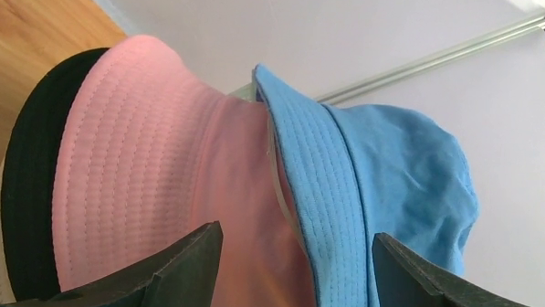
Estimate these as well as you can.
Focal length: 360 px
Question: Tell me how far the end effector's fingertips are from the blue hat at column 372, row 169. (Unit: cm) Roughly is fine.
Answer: 7 centimetres

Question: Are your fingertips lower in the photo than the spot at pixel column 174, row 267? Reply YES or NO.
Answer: NO

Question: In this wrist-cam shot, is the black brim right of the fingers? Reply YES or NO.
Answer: NO

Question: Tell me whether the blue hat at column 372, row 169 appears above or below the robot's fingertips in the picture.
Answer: above

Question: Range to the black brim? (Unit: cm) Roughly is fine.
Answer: 17 centimetres

